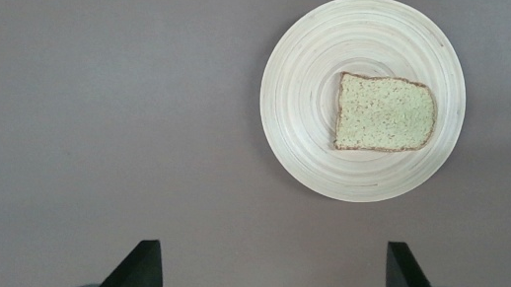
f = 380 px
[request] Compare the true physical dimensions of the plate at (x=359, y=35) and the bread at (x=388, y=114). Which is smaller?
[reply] The bread
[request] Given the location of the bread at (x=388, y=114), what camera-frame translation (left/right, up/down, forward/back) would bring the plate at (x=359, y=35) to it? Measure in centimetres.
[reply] 4.2 cm right, then 11.8 cm down, then 0.1 cm back
